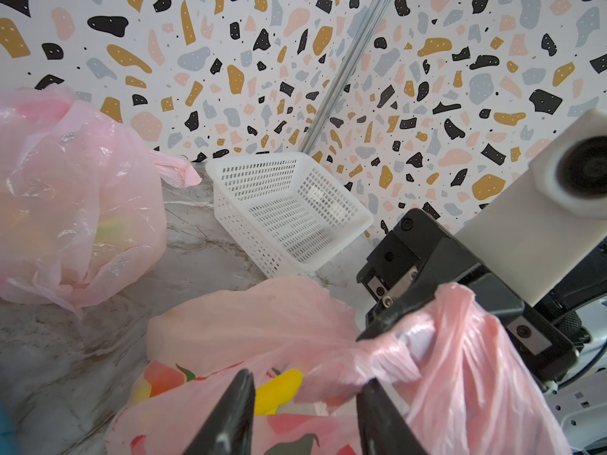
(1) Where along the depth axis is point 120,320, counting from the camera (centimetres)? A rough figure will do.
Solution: It's about 31 cm away.
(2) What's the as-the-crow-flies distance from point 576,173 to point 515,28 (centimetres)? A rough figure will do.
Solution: Roughly 69 cm.
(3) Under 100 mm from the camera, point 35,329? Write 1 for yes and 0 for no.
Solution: 0
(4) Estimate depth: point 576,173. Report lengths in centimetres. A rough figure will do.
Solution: I'd estimate 10 cm.
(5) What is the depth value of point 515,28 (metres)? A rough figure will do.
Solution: About 0.56 m.
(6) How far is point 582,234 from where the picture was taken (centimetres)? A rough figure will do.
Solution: It's about 11 cm away.
